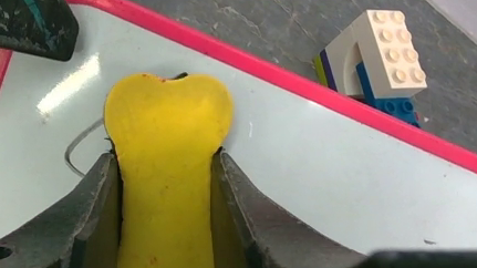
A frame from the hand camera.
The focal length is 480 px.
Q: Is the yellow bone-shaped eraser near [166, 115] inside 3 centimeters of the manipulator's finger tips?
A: Yes.
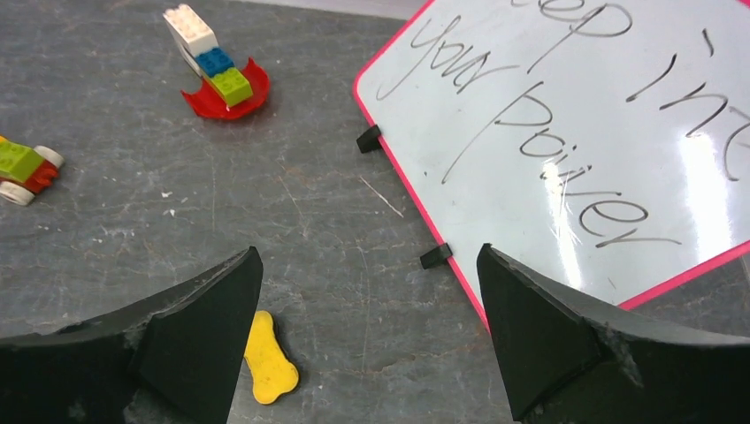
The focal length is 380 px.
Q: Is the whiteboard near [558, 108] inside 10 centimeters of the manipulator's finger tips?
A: No.
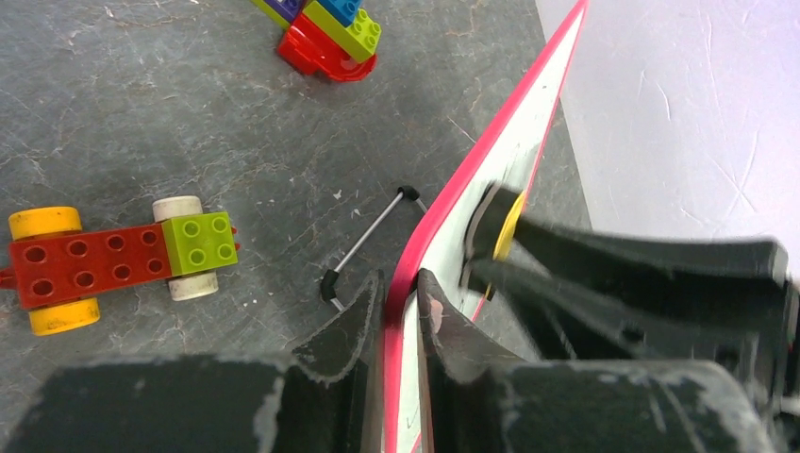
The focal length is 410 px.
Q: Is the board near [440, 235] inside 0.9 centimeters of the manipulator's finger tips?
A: No.
